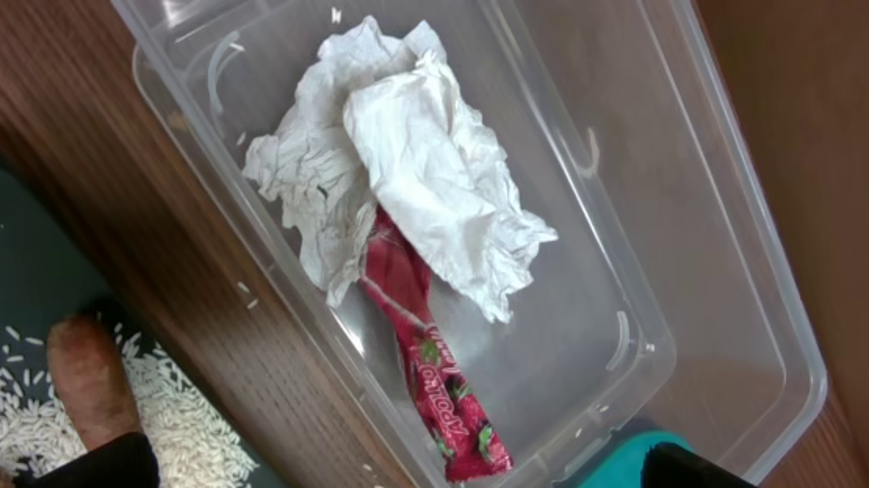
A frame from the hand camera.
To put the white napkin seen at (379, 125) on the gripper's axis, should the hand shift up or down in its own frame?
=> Move up.
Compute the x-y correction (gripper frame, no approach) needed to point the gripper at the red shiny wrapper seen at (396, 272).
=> It's 0.3 centimeters left and 3.1 centimeters down.
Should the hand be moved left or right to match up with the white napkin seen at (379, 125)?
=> Looks like left.
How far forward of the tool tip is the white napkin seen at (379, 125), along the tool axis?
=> About 15.5 centimeters along the axis.
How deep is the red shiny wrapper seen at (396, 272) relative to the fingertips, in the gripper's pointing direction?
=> Close to 15.1 centimeters.
